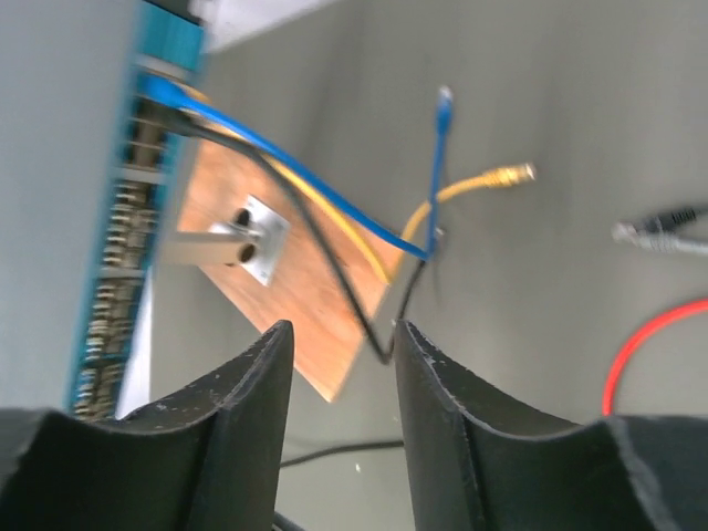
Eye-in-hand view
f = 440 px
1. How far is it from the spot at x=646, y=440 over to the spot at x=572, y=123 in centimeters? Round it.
40 centimeters
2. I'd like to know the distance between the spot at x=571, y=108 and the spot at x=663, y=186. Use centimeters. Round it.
Just about 10 centimeters.
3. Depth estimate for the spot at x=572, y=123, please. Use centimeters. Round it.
37 centimeters or so.
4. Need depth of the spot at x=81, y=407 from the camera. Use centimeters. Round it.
Roughly 31 centimeters from the viewpoint.
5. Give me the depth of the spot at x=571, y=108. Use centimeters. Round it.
37 centimeters, roughly.
